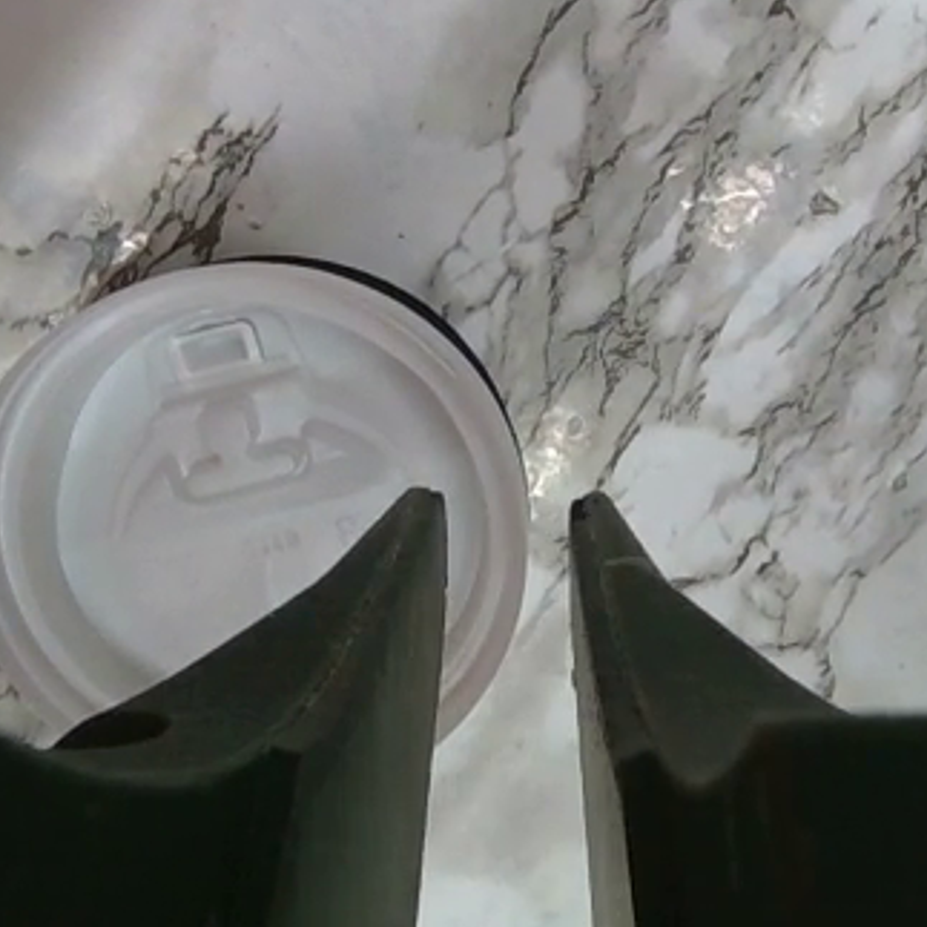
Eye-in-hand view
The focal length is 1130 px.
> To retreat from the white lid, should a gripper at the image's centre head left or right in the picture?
right
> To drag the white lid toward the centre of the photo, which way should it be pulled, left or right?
right
